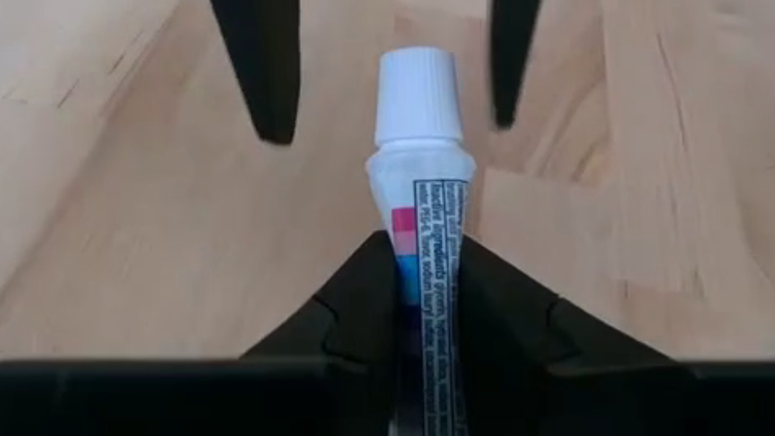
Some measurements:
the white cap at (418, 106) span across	0.6 inches.
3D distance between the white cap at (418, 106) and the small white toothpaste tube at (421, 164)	0.5 inches.
